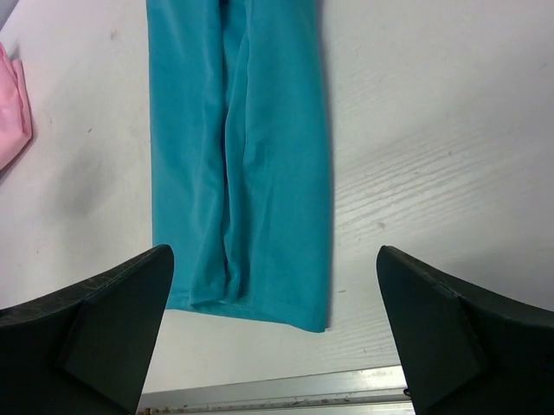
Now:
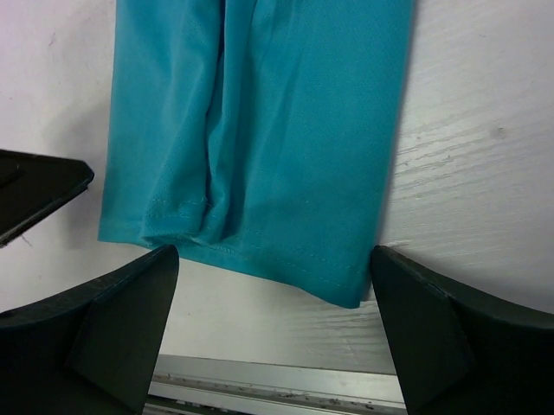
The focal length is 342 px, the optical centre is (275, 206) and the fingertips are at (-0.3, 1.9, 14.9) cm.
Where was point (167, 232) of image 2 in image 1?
[205, 299]
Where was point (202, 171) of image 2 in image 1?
[221, 258]
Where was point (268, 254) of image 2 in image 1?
[268, 305]
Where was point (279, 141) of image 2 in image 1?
[266, 236]
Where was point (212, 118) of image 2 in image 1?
[224, 225]
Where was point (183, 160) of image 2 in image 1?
[210, 253]
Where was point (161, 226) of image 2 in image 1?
[201, 296]
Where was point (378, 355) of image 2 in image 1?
[343, 360]
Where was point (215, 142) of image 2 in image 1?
[228, 240]
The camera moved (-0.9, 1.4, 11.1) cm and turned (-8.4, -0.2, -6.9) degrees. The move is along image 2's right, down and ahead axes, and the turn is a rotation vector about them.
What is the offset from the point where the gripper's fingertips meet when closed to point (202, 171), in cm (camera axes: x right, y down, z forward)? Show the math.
Match in image 1: (221, 258)
Lens distortion: small
Corrected for the turn = (221, 258) rotated by (8.4, 0.2, 6.9) degrees = (220, 201)
Shift in y = 201 - 171 = 30 px
Pixels from centre = 201 - 206 = -5 px
Depth = (focal length · move down - pixels from centre · move ahead) / shift = (342 · 1.4 - (-5) · 11.1) / 30 = (478.8 - (-55.5)) / 30 = 534.3 / 30 = 17.8 cm
Right of the camera = (x - centre x) · depth / focal length = (202 - 275) · 17.8 / 342 = -3.8 cm
Down from the camera = (y - centre y) · depth / focal length = (171 - 206) · 17.8 / 342 = -1.8 cm
From the fingertips = (right, down, depth) - fingertips = (-3.8, -1.8, 17.8) - (-0.3, 1.9, 14.9) = (-3.5, -3.7, 2.9) cm
If I closed now, would that point be between the fingertips? no
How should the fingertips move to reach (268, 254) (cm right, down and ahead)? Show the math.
Match in image 1: (268, 305)
Lens distortion: small
Corrected for the turn = (268, 305) rotated by (8.4, 0.2, 6.9) degrees = (261, 251)
Shift in x = 261 - 268 = -7 px, too small to triangulate
Estimated depth ≈ 17.3 cm
Right of the camera = (x - centre x) · depth / focal length = (268 - 275) · 17.3 / 342 = -0.4 cm
Down from the camera = (y - centre y) · depth / focal length = (254 - 206) · 17.3 / 342 = 2.4 cm
From the fingertips = (right, down, depth) - fingertips = (-0.4, 2.4, 17.3) - (-0.3, 1.9, 14.9) = (-0.1, 0.5, 2.4) cm
If I closed now, would that point be between the fingertips? no
